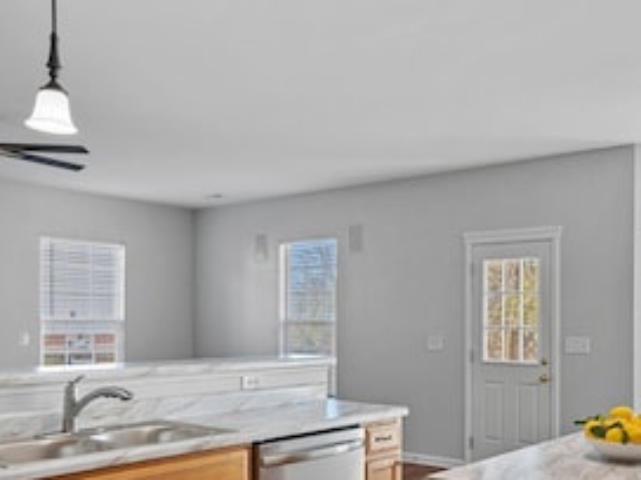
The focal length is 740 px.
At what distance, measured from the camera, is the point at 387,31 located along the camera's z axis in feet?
11.9

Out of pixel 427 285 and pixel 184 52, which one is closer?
pixel 184 52

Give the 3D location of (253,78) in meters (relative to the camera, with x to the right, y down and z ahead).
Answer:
(-0.34, -0.90, 4.49)

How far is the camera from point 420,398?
6600 millimetres

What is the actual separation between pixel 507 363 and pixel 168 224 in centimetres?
468

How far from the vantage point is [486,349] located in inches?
242

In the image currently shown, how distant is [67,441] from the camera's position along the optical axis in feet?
10.0

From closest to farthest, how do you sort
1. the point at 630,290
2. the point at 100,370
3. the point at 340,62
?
the point at 100,370 < the point at 340,62 < the point at 630,290

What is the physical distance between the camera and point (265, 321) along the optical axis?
8.33 metres

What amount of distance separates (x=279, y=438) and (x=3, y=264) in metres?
5.34

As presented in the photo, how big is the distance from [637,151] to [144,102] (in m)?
3.46

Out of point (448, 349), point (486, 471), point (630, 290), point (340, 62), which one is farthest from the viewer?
point (448, 349)

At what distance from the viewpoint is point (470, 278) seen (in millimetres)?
6299

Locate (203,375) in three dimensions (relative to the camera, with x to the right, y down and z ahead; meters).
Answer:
(-0.54, 0.67, 3.72)

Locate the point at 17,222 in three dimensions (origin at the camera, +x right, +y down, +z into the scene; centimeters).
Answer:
(-275, -12, 781)

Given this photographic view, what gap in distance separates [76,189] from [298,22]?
514 cm

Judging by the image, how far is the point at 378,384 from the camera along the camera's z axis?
7022mm

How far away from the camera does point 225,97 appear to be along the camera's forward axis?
4.89 m

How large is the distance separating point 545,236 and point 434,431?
2.06 meters

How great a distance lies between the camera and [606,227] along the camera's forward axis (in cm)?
545

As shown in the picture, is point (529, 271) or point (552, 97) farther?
point (529, 271)

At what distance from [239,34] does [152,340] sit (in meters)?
5.67

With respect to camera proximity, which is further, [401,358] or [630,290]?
[401,358]
